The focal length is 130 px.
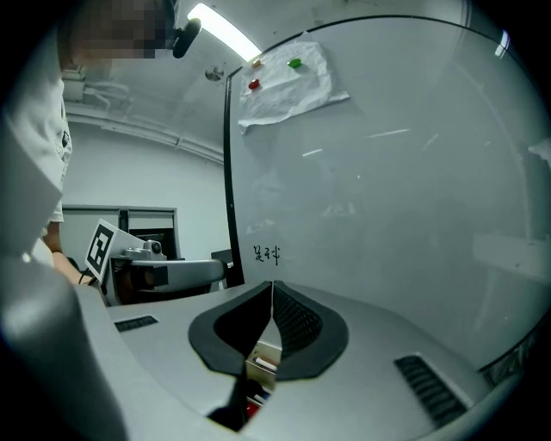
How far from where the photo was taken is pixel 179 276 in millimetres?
106

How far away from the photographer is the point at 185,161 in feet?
6.55

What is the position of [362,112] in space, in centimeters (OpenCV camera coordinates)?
(11.7, -14.4, 12.8)

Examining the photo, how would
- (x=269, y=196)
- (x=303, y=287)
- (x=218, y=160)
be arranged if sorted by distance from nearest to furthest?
1. (x=303, y=287)
2. (x=269, y=196)
3. (x=218, y=160)

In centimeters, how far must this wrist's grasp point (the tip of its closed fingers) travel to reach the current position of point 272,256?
8.9

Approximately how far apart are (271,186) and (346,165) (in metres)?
0.11

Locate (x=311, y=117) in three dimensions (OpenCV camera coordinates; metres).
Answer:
(0.053, -0.152, 0.164)

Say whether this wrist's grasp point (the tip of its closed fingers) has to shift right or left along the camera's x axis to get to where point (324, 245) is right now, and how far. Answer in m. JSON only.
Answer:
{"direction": "right", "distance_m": 0.069}

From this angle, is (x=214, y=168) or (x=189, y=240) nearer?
(x=189, y=240)

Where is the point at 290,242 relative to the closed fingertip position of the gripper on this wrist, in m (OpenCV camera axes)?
(0.028, -0.019, 0.074)

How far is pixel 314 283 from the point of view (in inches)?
6.40

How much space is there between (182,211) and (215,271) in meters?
2.28

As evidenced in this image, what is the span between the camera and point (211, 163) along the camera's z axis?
2480 millimetres

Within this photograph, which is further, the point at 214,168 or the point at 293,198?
the point at 214,168

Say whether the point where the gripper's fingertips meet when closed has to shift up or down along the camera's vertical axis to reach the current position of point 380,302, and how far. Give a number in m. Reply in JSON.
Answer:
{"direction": "down", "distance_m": 0.053}

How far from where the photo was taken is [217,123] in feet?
7.31

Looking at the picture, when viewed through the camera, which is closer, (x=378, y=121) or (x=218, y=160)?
(x=378, y=121)

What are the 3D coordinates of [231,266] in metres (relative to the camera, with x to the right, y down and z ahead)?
(-0.087, 0.095, 0.239)

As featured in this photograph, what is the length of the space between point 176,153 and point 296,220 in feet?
8.92

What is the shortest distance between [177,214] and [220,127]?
2.03m

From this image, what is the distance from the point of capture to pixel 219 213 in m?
2.47

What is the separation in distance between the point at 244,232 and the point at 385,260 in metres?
0.21

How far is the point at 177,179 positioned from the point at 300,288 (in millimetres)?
2512

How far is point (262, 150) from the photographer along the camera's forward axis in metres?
0.21

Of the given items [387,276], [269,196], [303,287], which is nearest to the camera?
[387,276]

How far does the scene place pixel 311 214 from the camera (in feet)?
0.55

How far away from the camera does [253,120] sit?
0.22 meters
